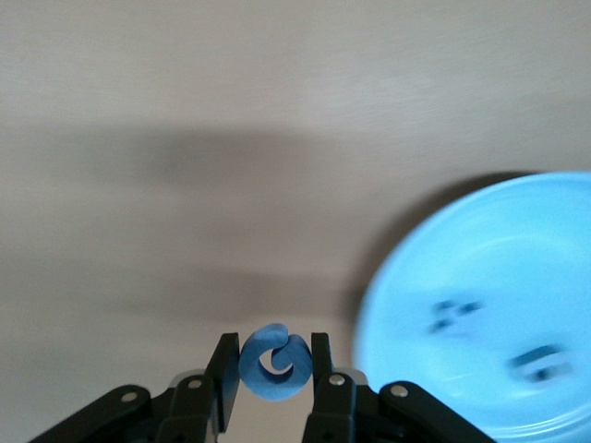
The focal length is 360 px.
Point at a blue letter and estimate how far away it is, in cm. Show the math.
Position in the image: (273, 362)
Endpoints: (249, 337), (301, 389)
Span in the image = √((301 - 249)² + (389 - 337)²) = 74 px
True span ≈ 3.0 cm
Distance from the camera = focal length · true span / span in the image = 360 · 3.0 / 74 = 14.6 cm
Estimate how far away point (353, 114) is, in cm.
19.7
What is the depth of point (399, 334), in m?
0.223
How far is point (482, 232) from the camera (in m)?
0.206
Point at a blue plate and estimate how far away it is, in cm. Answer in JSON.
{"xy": [480, 305], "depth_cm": 21.8}
